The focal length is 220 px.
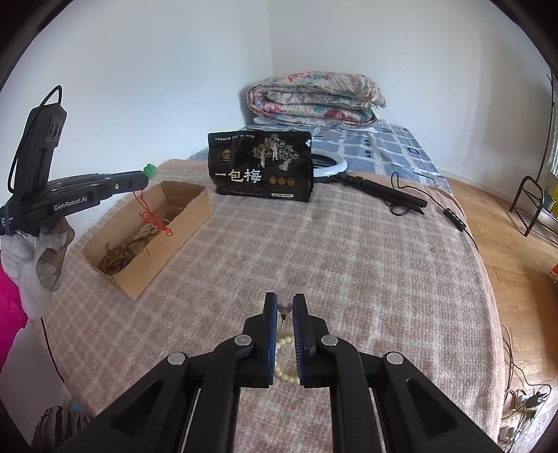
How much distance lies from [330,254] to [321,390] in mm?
206

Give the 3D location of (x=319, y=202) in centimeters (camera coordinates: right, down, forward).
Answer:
(8.4, -8.7, 45.2)

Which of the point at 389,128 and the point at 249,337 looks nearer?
the point at 249,337

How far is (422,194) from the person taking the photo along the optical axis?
0.463m

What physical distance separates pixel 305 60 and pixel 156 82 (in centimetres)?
113.6

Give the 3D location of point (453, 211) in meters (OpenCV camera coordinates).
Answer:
(0.442, -0.079, 0.414)

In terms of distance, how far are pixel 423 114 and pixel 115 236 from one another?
1.801 m

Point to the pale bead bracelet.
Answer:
(284, 359)

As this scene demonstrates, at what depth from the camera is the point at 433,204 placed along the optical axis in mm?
434

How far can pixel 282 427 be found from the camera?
16.2cm

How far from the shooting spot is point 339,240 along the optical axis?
36.0cm

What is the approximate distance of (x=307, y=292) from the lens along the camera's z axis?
28.7cm

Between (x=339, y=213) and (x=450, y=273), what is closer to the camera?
(x=450, y=273)

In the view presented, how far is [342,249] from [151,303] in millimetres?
318

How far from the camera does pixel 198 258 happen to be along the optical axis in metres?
0.345

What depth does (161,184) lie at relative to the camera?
45.3 cm

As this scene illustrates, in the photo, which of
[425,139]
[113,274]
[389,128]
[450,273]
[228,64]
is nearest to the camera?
[450,273]

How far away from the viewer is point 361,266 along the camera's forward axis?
312mm
